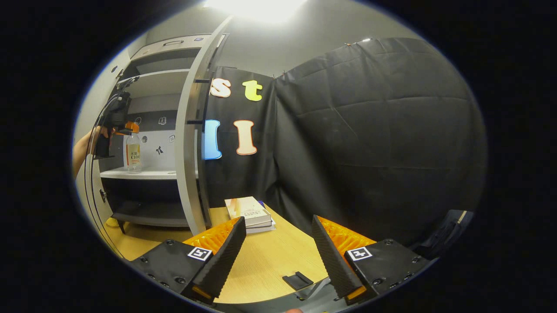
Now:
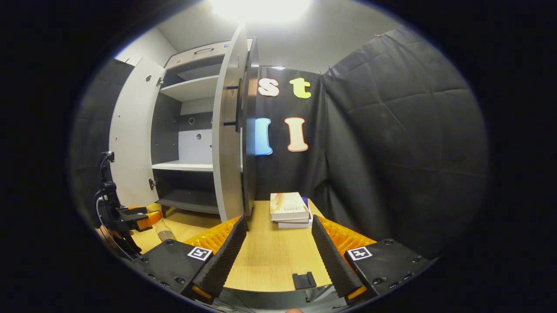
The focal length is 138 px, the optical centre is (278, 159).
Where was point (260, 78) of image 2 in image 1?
[214, 78]
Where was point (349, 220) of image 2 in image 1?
[306, 221]
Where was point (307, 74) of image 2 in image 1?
[260, 77]
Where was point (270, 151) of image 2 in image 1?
[219, 155]
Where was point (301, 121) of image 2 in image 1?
[250, 123]
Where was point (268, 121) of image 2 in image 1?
[217, 123]
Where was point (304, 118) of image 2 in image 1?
[253, 121]
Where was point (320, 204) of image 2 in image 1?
[274, 207]
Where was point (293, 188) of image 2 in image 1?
[244, 193]
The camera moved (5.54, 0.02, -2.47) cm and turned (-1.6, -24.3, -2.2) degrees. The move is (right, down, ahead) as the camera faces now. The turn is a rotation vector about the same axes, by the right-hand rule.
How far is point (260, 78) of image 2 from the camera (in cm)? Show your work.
Same point in image 1: (214, 78)
Lens distortion: too large to triangulate
Depth by eye ≈ 103.3 cm
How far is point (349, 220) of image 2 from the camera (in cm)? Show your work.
Same point in image 1: (306, 221)
Lens distortion: too large to triangulate
Depth by eye ≈ 85.2 cm
